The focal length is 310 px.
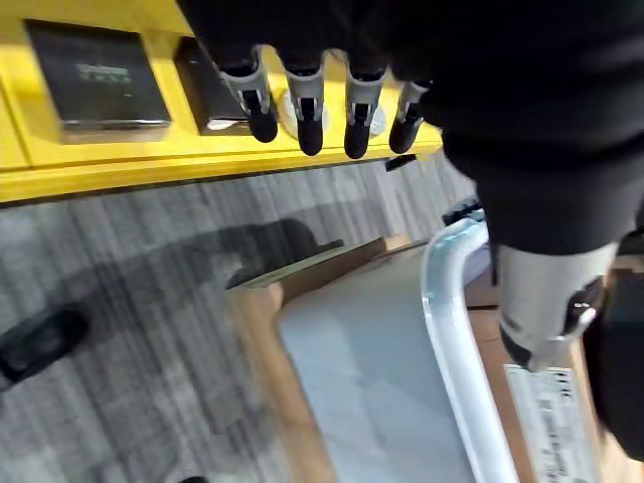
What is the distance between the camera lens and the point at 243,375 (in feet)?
1.974

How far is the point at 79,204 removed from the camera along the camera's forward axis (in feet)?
1.705

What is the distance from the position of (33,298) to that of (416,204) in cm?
97.5

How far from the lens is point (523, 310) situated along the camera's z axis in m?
0.093

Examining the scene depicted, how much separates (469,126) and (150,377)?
0.598m

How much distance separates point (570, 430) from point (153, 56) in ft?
2.063

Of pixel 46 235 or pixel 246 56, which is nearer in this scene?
pixel 246 56

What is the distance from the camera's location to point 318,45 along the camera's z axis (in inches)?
2.82

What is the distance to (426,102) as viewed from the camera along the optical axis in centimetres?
7.0

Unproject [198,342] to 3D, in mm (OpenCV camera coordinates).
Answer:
(-236, 148, 572)

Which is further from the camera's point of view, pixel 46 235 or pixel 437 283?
pixel 46 235

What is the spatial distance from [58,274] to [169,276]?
0.154 meters

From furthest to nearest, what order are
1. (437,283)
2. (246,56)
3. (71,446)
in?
(71,446) → (437,283) → (246,56)

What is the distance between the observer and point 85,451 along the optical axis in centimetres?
45.6

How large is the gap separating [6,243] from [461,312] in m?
0.616

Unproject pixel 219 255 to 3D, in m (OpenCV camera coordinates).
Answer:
(-0.220, -0.012, 0.633)

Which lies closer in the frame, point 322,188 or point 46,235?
point 46,235

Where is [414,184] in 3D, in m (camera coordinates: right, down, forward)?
(0.288, -0.260, 1.076)

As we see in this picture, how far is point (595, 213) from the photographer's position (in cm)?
6.4

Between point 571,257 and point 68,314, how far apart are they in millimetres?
614

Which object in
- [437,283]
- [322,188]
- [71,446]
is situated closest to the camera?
[437,283]

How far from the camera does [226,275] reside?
63.6 centimetres

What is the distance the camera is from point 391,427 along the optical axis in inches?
14.37
